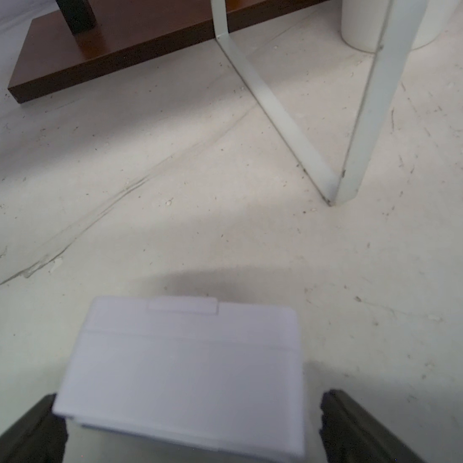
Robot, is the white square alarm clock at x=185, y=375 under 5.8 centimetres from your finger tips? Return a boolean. True
